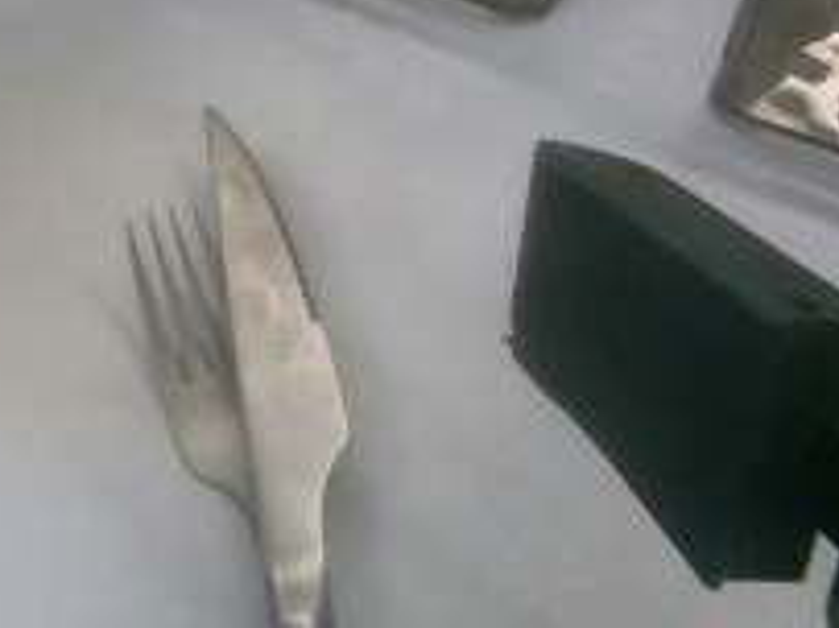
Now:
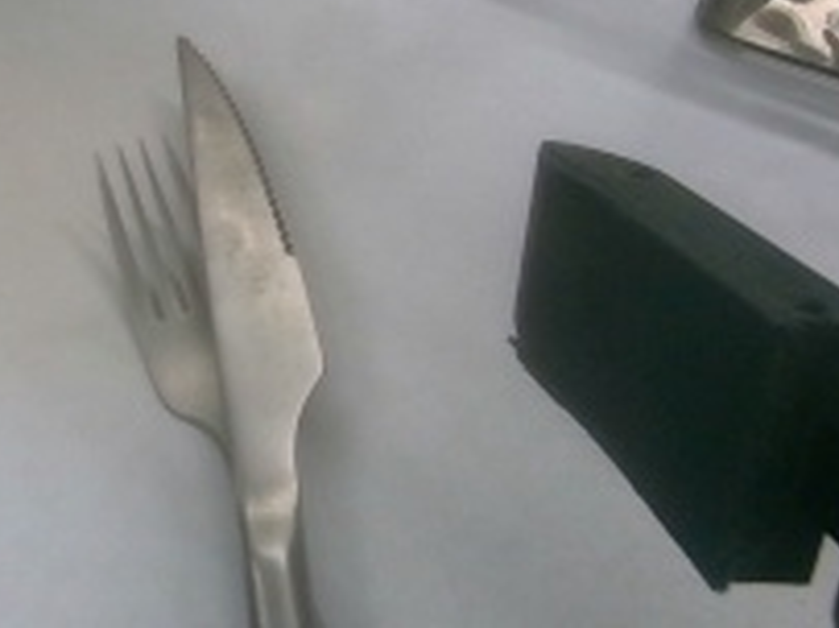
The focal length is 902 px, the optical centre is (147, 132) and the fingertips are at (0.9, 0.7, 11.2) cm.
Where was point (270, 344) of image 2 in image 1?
[296, 410]
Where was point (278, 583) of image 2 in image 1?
out of view
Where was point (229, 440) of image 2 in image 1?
[255, 506]
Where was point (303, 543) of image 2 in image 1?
[330, 607]
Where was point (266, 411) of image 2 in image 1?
[292, 476]
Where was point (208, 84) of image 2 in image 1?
[235, 153]
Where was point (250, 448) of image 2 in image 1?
[275, 514]
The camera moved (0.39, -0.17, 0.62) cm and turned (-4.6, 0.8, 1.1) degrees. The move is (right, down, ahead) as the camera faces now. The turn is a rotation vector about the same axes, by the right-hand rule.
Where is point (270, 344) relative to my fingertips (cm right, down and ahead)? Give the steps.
Match in image 1: (296, 410)
Lens distortion: small
Corrected for the turn = (296, 410) rotated by (4.6, -0.8, -1.1) degrees = (285, 329)
Parallax in x = 285 - 270 = 15 px
Pixels from centre = 285 - 147 = 138 px
Depth = (focal length · move right - pixels from centre · move ahead) / parallax = (902 · 0.39 - 138 · 0.62) / 15 = (351.78 - 85.56) / 15 = 266.22 / 15 = 17.7 cm
Right of the camera = (x - centre x) · depth / focal length = (270 - 147) · 17.7 / 902 = 2.4 cm
Down from the camera = (y - centre y) · depth / focal length = (344 - 132) · 17.7 / 902 = 4.2 cm
From the fingertips = (right, down, depth) - fingertips = (2.4, 4.2, 17.7) - (0.9, 0.7, 11.2) = (1.5, 3.5, 6.5) cm
Between the fingers? no
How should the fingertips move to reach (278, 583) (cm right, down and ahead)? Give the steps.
Match in image 1: out of view, so can't triangulate
Estimated depth ≈ 15.4 cm
Right of the camera = (x - centre x) · depth / focal length = (278 - 147) · 15.4 / 902 = 2.2 cm
Down from the camera = (y - centre y) · depth / focal length = (583 - 132) · 15.4 / 902 = 7.7 cm
From the fingertips = (right, down, depth) - fingertips = (2.2, 7.7, 15.4) - (0.9, 0.7, 11.2) = (1.3, 7.0, 4.2) cm
Between the fingers? no
